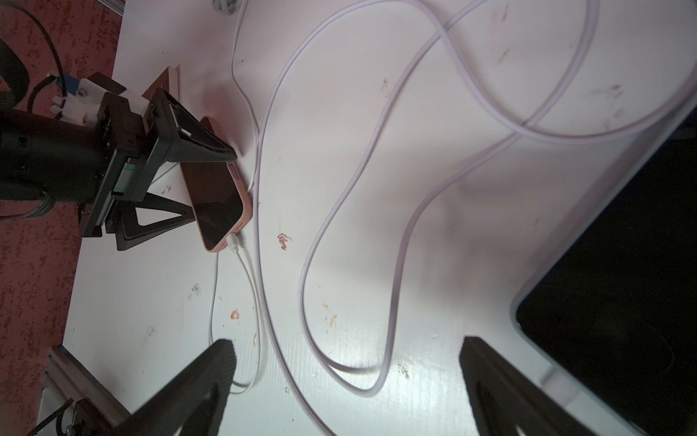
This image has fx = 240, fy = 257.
Euclidean the spot at x=432, y=59–the phone at x=216, y=200:
25 cm
nearest pick (the tablet at x=623, y=283, the phone at x=216, y=200):
the tablet
viewer distance to the spot at x=501, y=140:
15 cm
distance camera to the spot at x=93, y=167:
19 cm
depth to the spot at x=596, y=154:
13 cm
nearer the camera, the spot at x=432, y=59 or the spot at x=200, y=388:
the spot at x=200, y=388
the spot at x=242, y=384 range from camera:
23 cm
